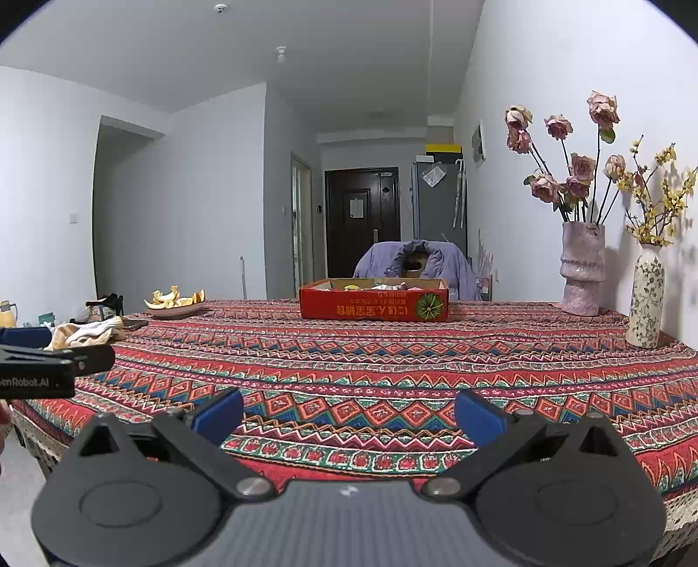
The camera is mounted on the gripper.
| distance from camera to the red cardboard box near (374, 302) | 69 centimeters |
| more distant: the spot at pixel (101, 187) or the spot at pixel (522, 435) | The spot at pixel (101, 187) |
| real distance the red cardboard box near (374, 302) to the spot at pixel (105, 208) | 455 centimeters |
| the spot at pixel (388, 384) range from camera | 37 centimeters |
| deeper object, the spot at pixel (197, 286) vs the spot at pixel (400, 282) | The spot at pixel (197, 286) |
